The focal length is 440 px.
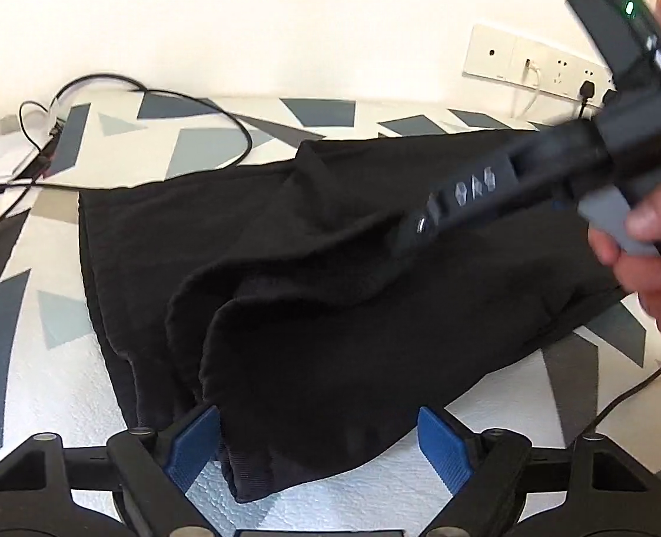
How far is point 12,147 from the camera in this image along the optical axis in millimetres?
394

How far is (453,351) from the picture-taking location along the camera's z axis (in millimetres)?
233

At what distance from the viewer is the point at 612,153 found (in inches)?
5.31

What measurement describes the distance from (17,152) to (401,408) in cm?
46.6

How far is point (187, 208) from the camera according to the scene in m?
0.311

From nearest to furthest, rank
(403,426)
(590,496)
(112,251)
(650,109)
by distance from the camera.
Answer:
(590,496) → (650,109) → (403,426) → (112,251)

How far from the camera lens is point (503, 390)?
0.231 m

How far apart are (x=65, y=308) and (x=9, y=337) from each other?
0.041 meters

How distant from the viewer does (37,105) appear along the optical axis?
0.441 meters

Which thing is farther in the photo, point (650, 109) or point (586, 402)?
point (586, 402)

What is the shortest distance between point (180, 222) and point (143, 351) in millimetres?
116

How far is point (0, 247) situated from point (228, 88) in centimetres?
36.9

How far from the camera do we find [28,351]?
204 mm

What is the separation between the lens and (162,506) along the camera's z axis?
2.59 inches

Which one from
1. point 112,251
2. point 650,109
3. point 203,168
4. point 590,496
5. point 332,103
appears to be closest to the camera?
point 590,496

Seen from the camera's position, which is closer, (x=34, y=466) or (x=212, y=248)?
(x=34, y=466)

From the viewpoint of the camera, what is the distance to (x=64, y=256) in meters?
0.269

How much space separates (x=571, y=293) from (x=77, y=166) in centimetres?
43.4

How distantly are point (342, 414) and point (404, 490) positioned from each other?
47 millimetres

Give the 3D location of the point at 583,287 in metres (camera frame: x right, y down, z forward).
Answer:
(0.185, 0.010, 0.284)

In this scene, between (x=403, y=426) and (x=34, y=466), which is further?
(x=403, y=426)

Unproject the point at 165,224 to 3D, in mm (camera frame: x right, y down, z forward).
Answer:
(-116, -32, 294)

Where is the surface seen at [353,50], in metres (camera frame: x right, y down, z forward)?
(0.034, -0.310, 0.571)
